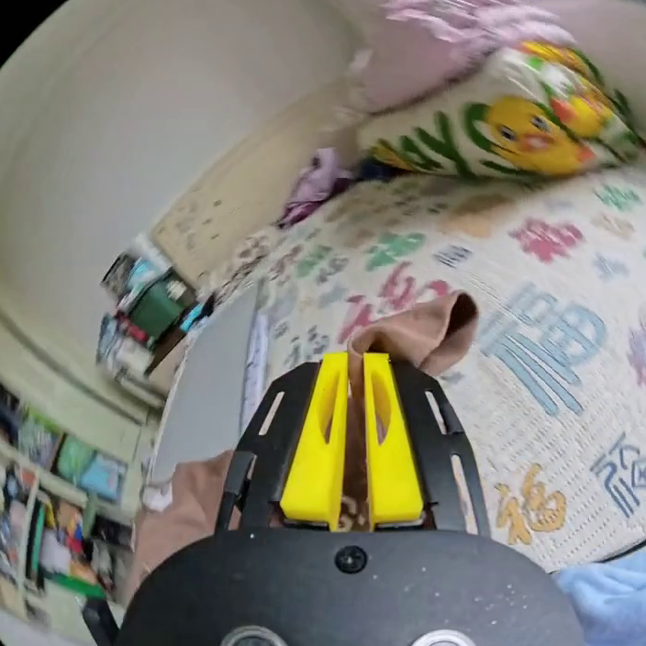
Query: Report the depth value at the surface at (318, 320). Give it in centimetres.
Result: Somewhere near 53.2 cm.
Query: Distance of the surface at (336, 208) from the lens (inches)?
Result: It's 43.9 in away.
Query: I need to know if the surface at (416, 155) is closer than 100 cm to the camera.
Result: Yes.
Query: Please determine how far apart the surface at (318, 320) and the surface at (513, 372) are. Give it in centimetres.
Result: That's roughly 37.8 cm.
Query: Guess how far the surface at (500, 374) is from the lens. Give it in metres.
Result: Roughly 0.227 m from the viewpoint.
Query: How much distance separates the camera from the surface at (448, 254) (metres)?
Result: 0.425 m.
